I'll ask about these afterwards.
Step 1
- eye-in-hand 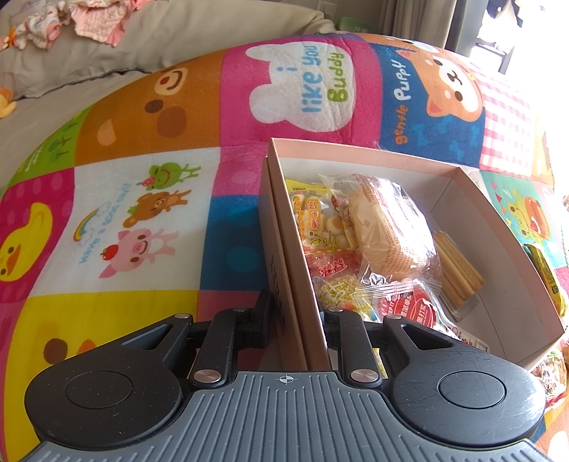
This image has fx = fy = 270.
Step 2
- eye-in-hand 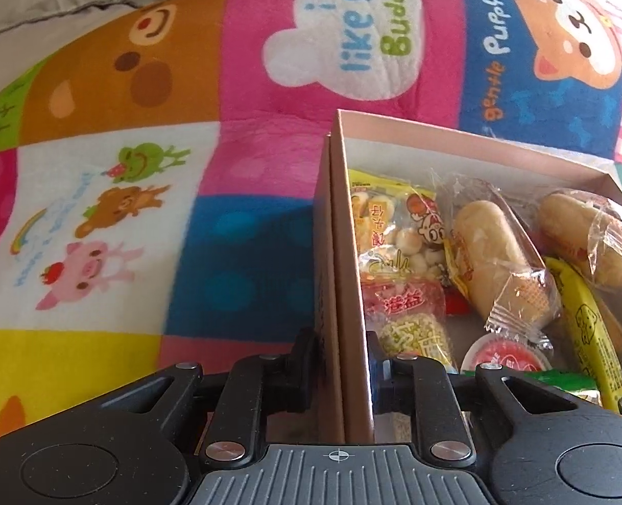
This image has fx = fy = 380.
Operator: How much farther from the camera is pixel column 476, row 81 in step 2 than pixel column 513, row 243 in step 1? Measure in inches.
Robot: 4.6 inches
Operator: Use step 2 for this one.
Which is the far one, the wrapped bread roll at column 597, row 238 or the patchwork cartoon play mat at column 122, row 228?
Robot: the patchwork cartoon play mat
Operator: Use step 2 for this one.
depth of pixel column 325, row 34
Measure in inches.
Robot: about 10.4 inches
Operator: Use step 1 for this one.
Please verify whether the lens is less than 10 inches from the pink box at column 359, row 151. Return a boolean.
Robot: true
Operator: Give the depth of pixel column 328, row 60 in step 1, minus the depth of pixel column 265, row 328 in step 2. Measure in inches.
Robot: 4.1 inches
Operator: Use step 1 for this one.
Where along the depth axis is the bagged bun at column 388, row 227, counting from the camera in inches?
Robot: about 6.1 inches
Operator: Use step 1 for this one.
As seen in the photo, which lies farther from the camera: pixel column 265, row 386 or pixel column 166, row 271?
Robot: pixel column 166, row 271
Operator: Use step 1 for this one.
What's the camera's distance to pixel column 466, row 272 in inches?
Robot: about 7.4 inches
